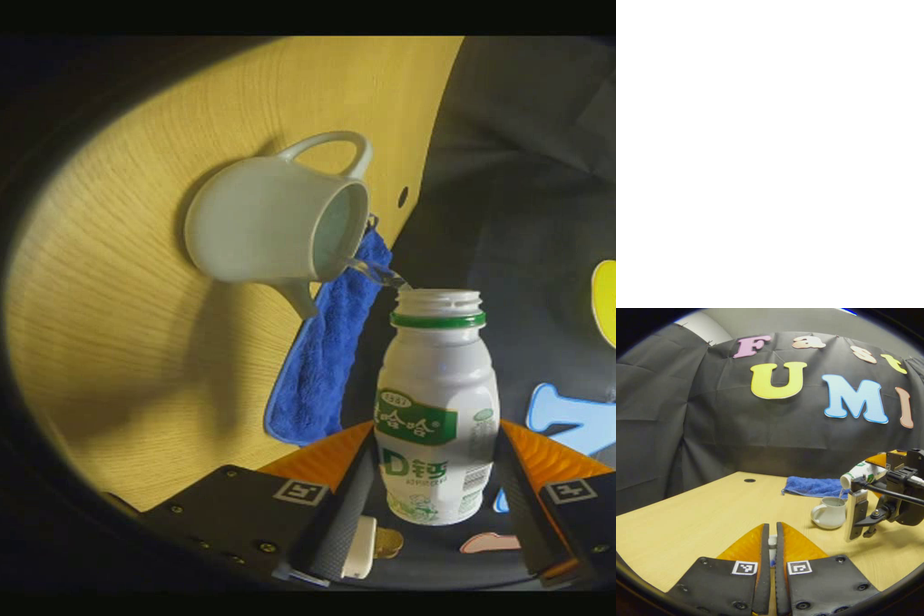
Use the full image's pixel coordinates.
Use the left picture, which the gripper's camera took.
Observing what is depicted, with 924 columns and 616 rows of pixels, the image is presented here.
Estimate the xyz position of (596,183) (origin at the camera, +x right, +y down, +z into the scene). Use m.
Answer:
(0.664, -0.437, 0.318)

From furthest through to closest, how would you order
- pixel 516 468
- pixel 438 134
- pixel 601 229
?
pixel 438 134
pixel 601 229
pixel 516 468

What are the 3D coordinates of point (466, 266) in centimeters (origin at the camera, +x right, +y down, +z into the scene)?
(30.0, -9.8, 46.6)

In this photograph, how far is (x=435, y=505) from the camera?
0.091m

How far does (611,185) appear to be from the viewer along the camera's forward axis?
0.949ft

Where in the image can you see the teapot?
(271,225)

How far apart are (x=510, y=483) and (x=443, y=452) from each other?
0.035m

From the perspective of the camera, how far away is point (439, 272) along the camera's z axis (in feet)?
1.589

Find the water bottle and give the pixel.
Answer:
(434, 414)

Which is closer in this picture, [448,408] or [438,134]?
[448,408]

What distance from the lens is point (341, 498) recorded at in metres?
0.072

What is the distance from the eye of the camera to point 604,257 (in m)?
0.323

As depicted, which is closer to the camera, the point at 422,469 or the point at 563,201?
the point at 422,469

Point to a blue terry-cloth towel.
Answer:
(325, 350)

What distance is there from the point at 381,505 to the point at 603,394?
0.511 meters

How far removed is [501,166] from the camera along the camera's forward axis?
0.463m

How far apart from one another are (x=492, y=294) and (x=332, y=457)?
1.562ft

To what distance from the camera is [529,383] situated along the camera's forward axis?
0.346 m

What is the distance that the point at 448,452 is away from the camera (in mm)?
87

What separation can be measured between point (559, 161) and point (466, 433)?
0.792 m
